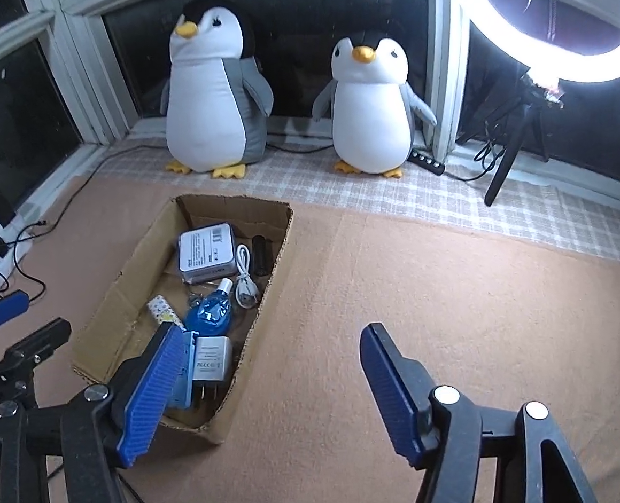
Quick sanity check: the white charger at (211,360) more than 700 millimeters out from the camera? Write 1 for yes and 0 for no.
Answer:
0
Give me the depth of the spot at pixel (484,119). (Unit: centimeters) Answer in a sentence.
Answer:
From the lens, the spot at pixel (484,119) is about 45.0 centimeters away.
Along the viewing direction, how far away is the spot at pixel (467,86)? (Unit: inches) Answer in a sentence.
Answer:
The camera is separated from the spot at pixel (467,86) by 16.8 inches.
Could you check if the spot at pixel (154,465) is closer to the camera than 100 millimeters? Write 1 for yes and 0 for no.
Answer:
0
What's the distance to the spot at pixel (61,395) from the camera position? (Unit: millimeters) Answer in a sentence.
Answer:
The distance from the camera to the spot at pixel (61,395) is 284 millimeters.
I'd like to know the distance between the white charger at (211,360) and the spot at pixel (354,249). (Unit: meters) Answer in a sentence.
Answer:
The white charger at (211,360) and the spot at pixel (354,249) are 0.215 meters apart.
